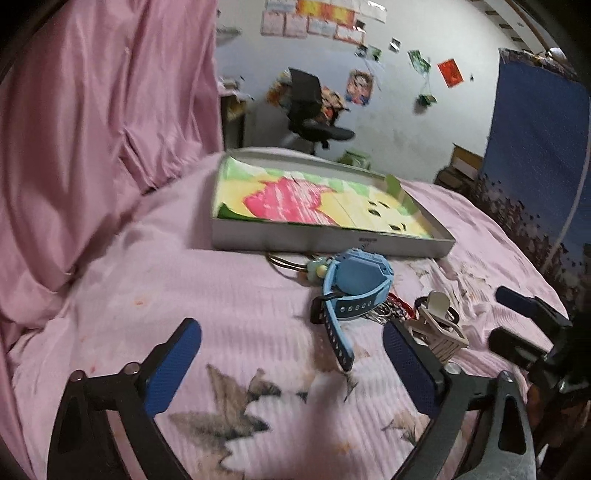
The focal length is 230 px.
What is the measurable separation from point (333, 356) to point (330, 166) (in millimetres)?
398

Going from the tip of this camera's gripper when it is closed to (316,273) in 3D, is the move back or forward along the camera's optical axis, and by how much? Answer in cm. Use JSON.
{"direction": "forward", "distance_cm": 6.7}

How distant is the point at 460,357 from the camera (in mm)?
159

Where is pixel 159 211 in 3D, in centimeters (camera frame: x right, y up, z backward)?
(-17.6, 6.1, -26.2)

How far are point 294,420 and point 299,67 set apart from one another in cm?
229.6

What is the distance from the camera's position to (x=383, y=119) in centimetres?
188.3

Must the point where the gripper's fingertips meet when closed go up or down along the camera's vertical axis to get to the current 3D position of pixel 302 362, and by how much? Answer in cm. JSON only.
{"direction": "down", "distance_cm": 2.6}

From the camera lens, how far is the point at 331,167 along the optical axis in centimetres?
43.9

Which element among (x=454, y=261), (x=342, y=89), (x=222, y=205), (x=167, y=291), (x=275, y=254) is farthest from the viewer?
(x=342, y=89)

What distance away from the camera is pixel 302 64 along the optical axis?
1.508 meters

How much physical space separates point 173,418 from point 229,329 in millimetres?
68

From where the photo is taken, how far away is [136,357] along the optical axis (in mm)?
111

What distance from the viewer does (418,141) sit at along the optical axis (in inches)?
79.92

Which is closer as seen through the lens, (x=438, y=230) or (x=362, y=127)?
(x=438, y=230)

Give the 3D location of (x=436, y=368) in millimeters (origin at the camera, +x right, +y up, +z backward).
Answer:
(53, -41, -64)

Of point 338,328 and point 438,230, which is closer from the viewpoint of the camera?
point 338,328

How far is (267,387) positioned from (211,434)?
1.68 inches

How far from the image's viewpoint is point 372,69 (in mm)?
1535

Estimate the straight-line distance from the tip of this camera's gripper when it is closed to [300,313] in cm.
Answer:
2.9

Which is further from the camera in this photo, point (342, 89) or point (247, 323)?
point (342, 89)

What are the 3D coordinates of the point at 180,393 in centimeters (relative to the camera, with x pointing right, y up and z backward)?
(-6.2, -7.6, -9.9)

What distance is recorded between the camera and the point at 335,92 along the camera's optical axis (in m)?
1.707

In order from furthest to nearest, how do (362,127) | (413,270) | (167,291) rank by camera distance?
(362,127) > (413,270) > (167,291)

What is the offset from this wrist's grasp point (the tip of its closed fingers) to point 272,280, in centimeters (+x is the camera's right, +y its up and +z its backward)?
(-1.6, 1.5, -6.2)

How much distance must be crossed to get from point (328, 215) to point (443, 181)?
5.086 feet

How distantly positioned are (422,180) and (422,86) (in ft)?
3.798

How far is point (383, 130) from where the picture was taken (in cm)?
196.5
